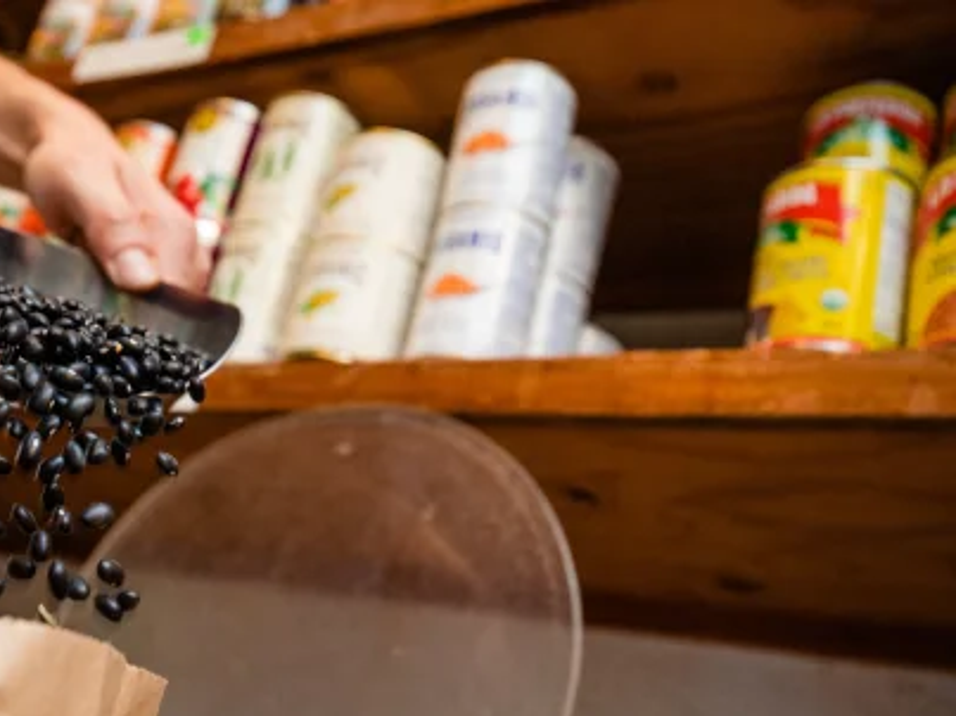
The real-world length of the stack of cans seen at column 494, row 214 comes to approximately 7 inches.
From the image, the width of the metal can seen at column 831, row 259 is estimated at 3 inches.
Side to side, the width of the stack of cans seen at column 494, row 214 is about 3 inches.
